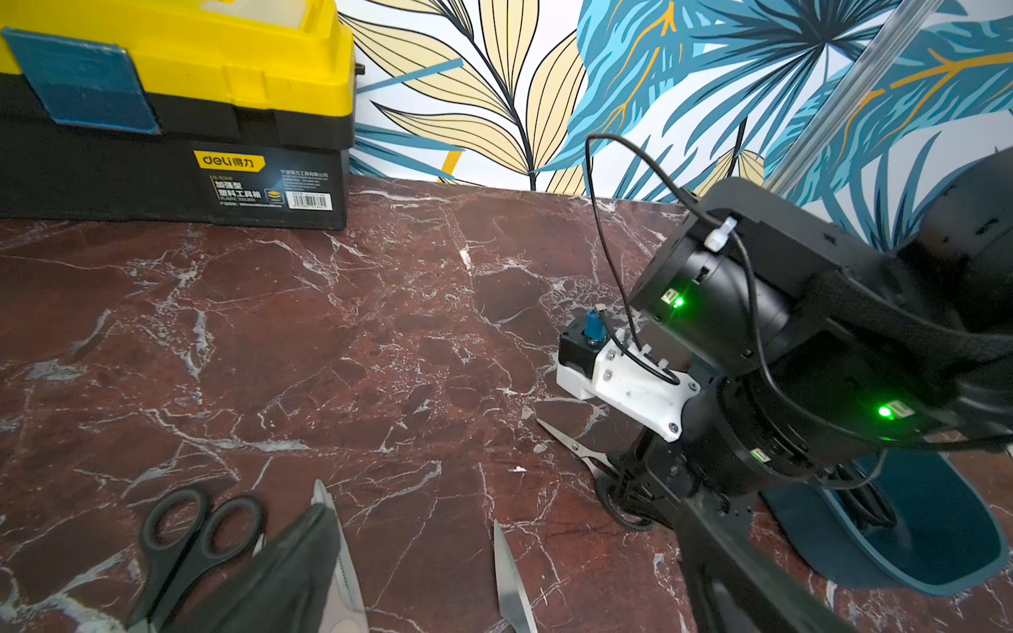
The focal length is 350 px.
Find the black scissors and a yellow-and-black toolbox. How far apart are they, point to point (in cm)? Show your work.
Black scissors: pixel (184, 559), depth ≈ 20.7 cm
Yellow-and-black toolbox: pixel (177, 108), depth ≈ 28.3 cm
Gap across the image ≈ 29.8 cm
Depth gap = 28.3 - 20.7 = 7.6 cm
Total distance = √(gap across the image² + depth gap²) = √(29.8² + 7.6²) = 30.8 cm
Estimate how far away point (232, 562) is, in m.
0.21
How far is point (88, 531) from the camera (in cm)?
20.7
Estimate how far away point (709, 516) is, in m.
0.08
